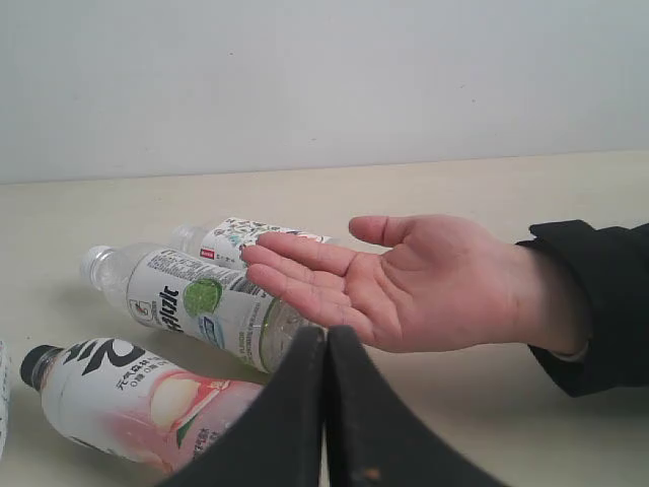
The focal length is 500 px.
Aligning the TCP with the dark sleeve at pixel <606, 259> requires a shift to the right.
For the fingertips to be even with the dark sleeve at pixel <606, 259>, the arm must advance 12 centimeters.
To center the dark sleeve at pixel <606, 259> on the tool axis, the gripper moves 14 centimeters right and 3 centimeters down.
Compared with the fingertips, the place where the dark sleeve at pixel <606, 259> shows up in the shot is higher.
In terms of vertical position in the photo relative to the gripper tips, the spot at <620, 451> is further down.
